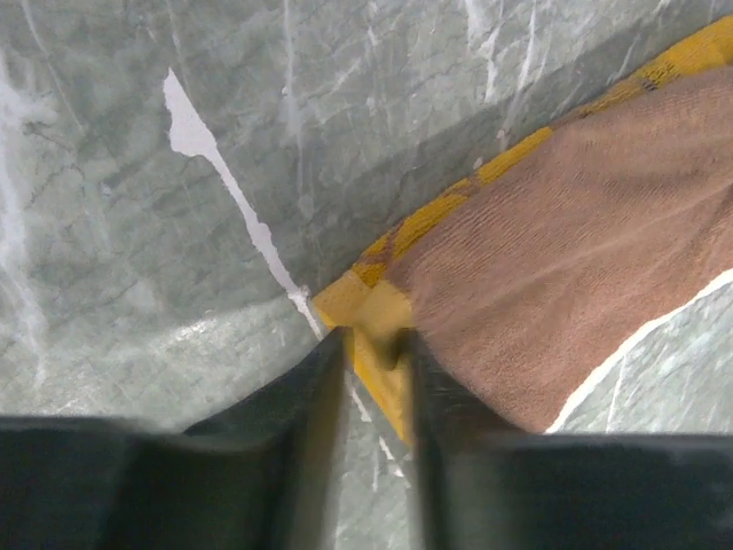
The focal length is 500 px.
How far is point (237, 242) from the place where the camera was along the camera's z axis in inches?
5.91

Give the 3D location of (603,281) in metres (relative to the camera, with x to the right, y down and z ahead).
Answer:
(0.101, 0.003, 0.204)

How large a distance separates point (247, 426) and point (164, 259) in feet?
0.271

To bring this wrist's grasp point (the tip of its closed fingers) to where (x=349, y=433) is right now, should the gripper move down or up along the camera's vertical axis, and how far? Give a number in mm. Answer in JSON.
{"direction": "down", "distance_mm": 46}

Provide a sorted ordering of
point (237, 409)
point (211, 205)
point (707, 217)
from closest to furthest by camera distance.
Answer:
point (237, 409)
point (211, 205)
point (707, 217)

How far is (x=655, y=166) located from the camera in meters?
0.184

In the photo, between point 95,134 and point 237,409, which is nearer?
point 237,409

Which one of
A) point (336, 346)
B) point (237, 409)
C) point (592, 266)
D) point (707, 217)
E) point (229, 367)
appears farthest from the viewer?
point (707, 217)

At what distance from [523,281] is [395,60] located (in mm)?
87

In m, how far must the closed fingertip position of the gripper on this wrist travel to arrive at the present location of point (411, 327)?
0.012

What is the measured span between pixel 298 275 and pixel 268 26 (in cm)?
7.3

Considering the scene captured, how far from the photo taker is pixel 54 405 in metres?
0.146

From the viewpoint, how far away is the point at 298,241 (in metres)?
0.159

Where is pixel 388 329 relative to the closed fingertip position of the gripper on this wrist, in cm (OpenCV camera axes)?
(0.4, -0.2, -0.1)

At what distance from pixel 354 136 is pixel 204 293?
66mm

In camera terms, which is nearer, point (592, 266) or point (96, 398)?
point (96, 398)

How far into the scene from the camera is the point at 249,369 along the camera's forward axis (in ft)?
0.555

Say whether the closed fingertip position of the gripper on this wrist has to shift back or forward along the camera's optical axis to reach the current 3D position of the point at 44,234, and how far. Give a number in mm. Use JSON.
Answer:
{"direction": "back", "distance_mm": 21}

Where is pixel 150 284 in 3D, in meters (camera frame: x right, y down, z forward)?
(-0.061, 0.003, 0.144)

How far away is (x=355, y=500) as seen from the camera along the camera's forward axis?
0.714ft

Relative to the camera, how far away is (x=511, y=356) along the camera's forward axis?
190mm

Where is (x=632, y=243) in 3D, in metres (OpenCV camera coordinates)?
(0.114, -0.014, 0.205)

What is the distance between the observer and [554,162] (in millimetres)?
163

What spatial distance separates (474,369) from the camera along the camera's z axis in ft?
0.601

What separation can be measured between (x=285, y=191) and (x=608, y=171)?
116 mm

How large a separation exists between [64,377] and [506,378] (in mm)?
150

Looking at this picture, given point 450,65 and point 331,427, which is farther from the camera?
point 450,65
